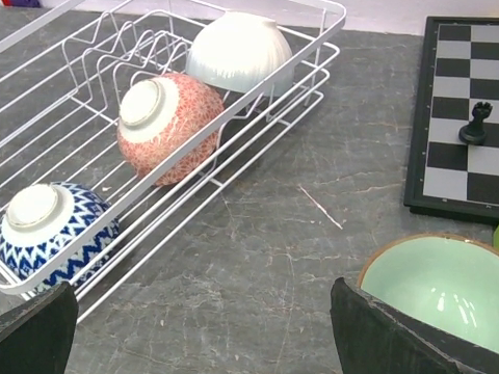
Measured along the approach axis, the fingertips are short of the patterned bowl located at (54, 209) by 18.1 centimetres.
Measured along the approach axis, the fingertips are short of the white bowl located at (240, 48) by 33.4 centimetres.
Measured along the approach axis, the fingertips are short of the pale green bowl located at (437, 275) by 10.6 centimetres.
Taken left-right from the claw, the pale green bowl located at (437, 275) is located 17.0 centimetres to the right.
